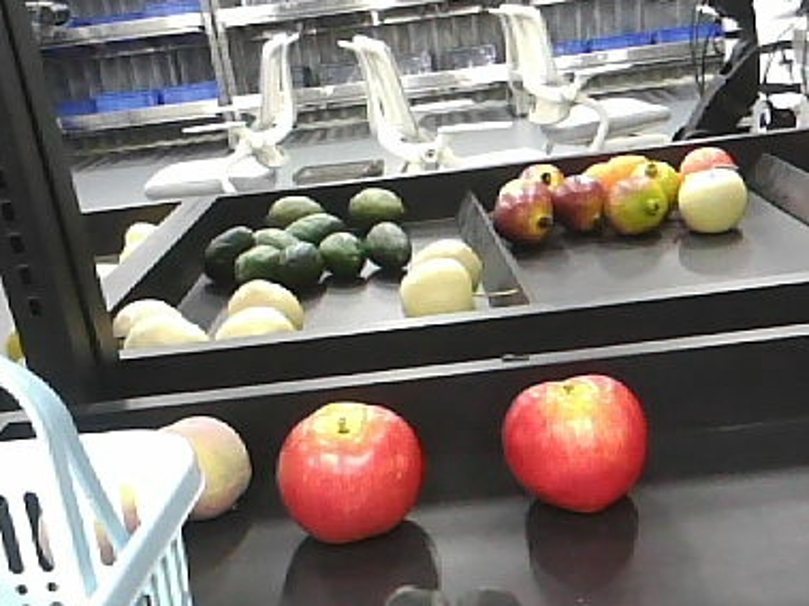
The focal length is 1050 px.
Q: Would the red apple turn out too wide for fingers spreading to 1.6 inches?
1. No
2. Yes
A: 2
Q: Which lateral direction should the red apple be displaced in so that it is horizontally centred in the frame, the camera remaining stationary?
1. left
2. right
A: 1
